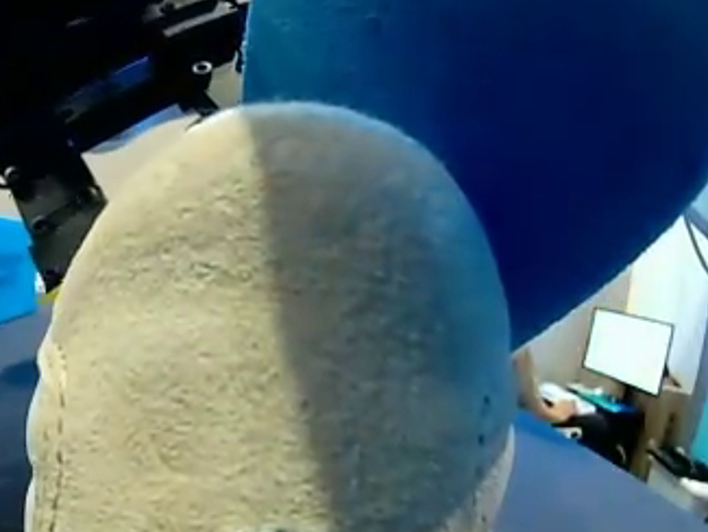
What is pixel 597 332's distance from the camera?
2.437 m

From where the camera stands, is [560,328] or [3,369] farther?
[560,328]

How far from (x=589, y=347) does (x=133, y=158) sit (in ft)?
9.083

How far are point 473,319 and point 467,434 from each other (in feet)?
0.054

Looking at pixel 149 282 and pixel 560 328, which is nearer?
pixel 149 282

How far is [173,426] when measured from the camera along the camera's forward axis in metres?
0.052

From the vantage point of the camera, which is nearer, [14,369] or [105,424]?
[105,424]

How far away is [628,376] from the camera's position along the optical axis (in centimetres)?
214.7

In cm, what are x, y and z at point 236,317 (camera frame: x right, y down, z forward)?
(-1.5, 0.6, 5.6)

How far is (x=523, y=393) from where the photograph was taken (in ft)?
5.947

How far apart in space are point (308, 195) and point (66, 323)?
0.039 m

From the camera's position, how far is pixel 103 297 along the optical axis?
0.057 metres

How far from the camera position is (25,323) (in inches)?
18.97

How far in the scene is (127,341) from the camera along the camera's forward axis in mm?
55

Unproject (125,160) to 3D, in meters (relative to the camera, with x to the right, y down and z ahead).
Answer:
(-1.192, -0.634, 2.261)

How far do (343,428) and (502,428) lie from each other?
2.8 cm

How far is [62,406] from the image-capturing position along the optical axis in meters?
0.053

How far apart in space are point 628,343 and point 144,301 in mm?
2684

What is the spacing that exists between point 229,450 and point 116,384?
18 mm

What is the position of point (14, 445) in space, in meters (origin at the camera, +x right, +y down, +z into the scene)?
(-0.175, 0.086, 0.178)

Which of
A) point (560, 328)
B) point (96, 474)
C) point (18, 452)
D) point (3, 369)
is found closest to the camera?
point (96, 474)

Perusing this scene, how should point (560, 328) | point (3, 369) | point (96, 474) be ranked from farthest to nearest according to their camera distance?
point (560, 328)
point (3, 369)
point (96, 474)

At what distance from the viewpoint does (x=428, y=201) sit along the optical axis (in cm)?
6.6
